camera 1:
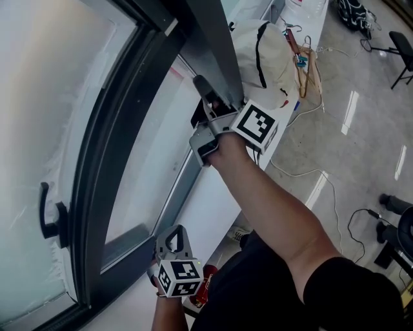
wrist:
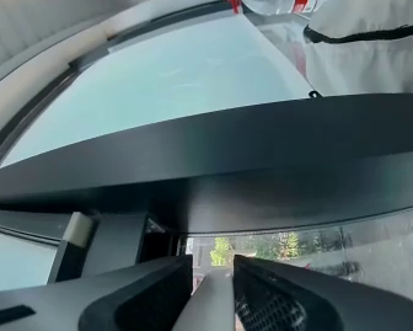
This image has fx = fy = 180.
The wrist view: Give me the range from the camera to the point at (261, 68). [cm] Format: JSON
{"answer_cm": 48.6}
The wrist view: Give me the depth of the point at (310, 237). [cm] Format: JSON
{"answer_cm": 20.5}
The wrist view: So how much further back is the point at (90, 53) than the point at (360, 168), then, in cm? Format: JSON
{"answer_cm": 147.2}
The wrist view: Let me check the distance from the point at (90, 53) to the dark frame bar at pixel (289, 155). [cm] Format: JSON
{"answer_cm": 224.3}
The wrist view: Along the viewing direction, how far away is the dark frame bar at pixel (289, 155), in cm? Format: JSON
{"answer_cm": 11.6}
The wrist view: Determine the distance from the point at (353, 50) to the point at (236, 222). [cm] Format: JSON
{"answer_cm": 24.7}
